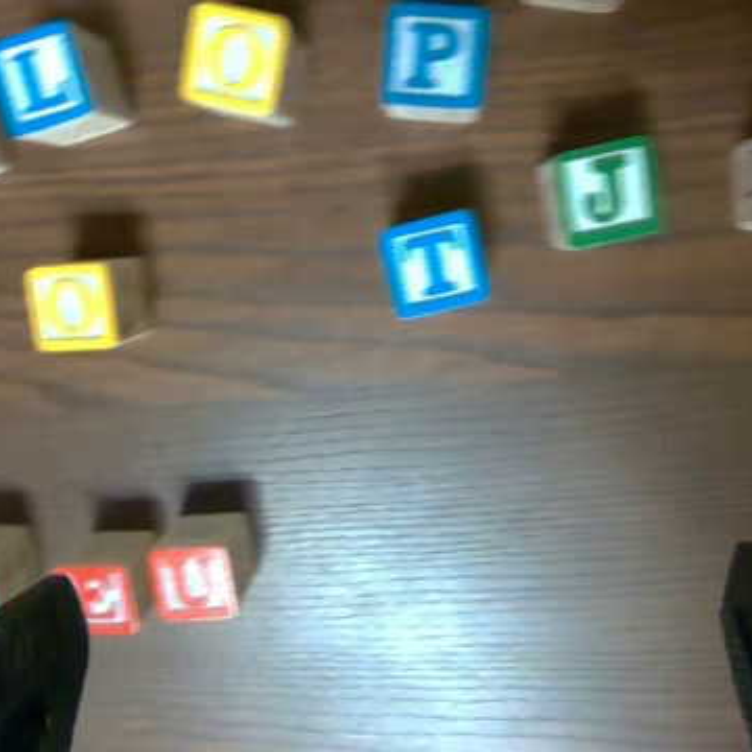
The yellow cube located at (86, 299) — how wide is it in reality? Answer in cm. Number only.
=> 4.1
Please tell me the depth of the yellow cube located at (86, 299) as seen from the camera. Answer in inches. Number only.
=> 9.2
